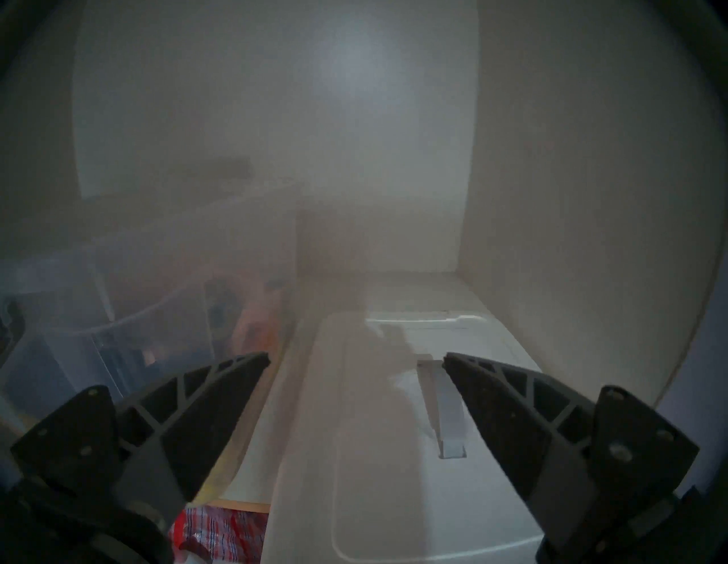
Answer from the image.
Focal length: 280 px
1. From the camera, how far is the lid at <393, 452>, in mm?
235
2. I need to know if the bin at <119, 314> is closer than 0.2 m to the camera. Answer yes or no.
yes
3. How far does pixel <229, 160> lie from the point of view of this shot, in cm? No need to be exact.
57
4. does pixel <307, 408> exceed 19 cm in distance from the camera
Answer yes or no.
yes
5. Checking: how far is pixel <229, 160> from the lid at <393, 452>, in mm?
617
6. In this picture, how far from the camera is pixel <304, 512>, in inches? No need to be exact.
7
